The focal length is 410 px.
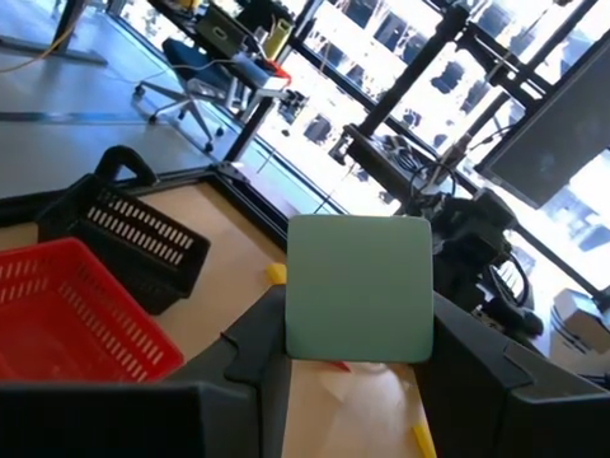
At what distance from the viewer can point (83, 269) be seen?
37.6 centimetres

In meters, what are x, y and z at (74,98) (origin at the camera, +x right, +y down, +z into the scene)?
(-1.401, -0.792, 2.509)

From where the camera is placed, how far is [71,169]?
2.01 meters

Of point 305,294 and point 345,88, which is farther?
point 345,88

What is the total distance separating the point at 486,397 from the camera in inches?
2.48

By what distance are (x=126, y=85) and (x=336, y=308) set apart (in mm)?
3464

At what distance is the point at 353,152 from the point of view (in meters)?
1.20

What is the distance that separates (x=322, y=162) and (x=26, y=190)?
2.17 m

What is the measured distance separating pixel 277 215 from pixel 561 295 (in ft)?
11.05

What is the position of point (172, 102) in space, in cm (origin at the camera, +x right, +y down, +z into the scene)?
(-99.9, -95.2, 311.0)

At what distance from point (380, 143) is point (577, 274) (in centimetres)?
290.1

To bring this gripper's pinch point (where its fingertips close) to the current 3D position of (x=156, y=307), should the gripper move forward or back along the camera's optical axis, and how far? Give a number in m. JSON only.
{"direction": "forward", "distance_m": 0.331}

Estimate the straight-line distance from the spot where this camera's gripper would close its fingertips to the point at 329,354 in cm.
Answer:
2.5

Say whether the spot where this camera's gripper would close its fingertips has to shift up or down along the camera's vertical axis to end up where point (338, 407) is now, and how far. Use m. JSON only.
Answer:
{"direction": "down", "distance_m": 0.203}

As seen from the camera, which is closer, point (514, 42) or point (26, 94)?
point (26, 94)

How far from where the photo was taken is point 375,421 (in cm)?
53.0

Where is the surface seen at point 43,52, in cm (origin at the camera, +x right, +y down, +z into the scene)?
(-168.8, -113.8, 267.0)

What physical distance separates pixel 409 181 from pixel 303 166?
2410mm

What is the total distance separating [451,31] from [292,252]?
1143mm

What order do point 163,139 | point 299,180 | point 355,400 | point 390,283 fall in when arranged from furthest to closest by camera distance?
point 299,180 > point 163,139 > point 355,400 > point 390,283

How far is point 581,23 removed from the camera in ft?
9.14

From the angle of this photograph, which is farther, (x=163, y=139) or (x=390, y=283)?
(x=163, y=139)

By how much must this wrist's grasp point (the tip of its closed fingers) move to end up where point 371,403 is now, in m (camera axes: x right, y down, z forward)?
(0.079, 0.217, 0.444)

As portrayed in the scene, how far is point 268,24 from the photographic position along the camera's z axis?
8.314ft

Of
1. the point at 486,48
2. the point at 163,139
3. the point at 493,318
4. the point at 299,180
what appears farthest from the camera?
the point at 299,180

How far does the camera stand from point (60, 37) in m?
2.68

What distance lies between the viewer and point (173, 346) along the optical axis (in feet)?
1.15
